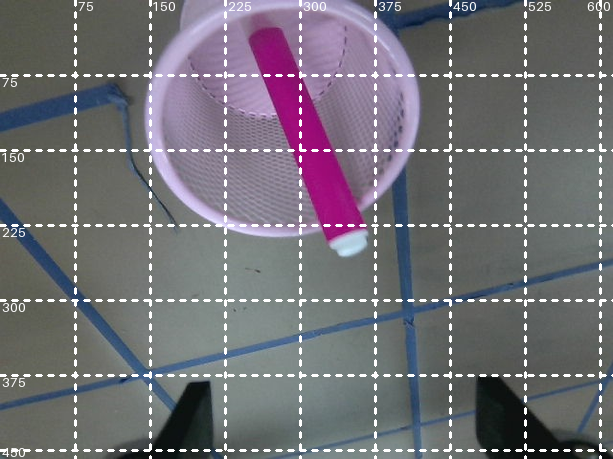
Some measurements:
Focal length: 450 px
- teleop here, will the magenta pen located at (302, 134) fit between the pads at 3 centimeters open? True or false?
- True.
